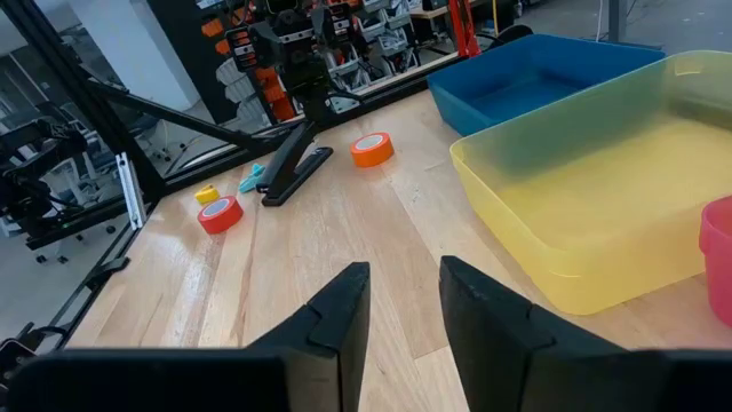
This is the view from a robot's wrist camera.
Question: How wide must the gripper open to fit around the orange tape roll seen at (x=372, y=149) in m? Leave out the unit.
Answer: 0.052

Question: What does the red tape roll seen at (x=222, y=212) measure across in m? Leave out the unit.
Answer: 0.051

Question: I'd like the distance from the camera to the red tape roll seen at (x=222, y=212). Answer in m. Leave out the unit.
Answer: 0.470

